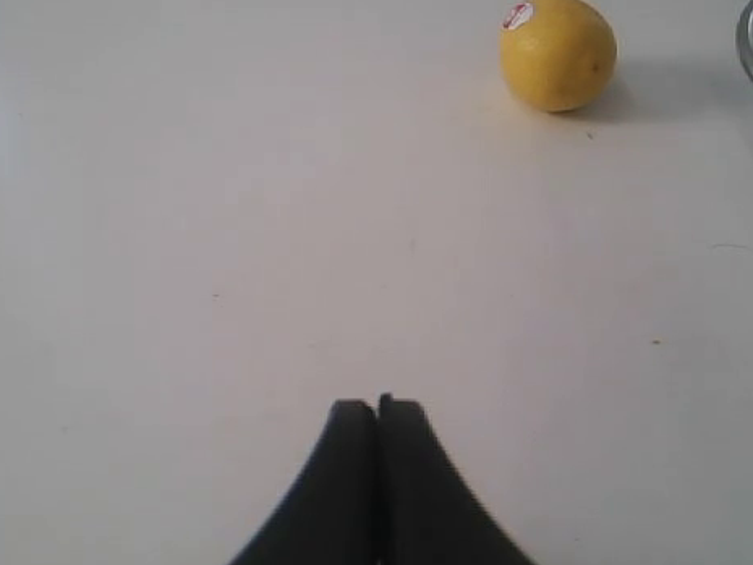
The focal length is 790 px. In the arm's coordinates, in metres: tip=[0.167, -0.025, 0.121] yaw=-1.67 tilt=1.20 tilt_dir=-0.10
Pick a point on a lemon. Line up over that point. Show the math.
Lemon: at (557, 52)
Where the gripper would land: below the image
Offset right in the image ~ 0.090 m
Offset up in the image ~ 0.278 m
Image right, in the arm's axes = (cos(yaw), sin(yaw)) = (cos(-1.67), sin(-1.67)) = (-0.099, -0.995)
Image up, in the arm's axes = (-sin(yaw), cos(yaw)) = (0.995, -0.099)
Move = offset right * image right + offset up * image up = 0.090 * (-0.099, -0.995) + 0.278 * (0.995, -0.099) = (0.268, -0.117) m
Target = tip + move = (0.167, -0.025) + (0.268, -0.117) = (0.435, -0.142) m
Length of the move = sqrt(0.268**2 + (-0.117)**2) = 0.292 m
Lined up already (within 0.02 m)? 0.292 >= 0.02, so no
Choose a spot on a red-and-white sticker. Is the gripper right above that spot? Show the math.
Red-and-white sticker: at (517, 15)
Where the gripper would land: below the image
Offset right in the image ~ 0.074 m
Offset up in the image ~ 0.307 m
Image right, in the arm's axes = (cos(yaw), sin(yaw)) = (cos(-1.67), sin(-1.67)) = (-0.099, -0.995)
Image up, in the arm's axes = (-sin(yaw), cos(yaw)) = (0.995, -0.099)
Move = offset right * image right + offset up * image up = 0.074 * (-0.099, -0.995) + 0.307 * (0.995, -0.099) = (0.298, -0.104) m
Target = tip + move = (0.167, -0.025) + (0.298, -0.104) = (0.465, -0.129) m
Length of the move = sqrt(0.298**2 + (-0.104)**2) = 0.316 m
Lined up (within 0.02 m)? 0.316 >= 0.02, so no
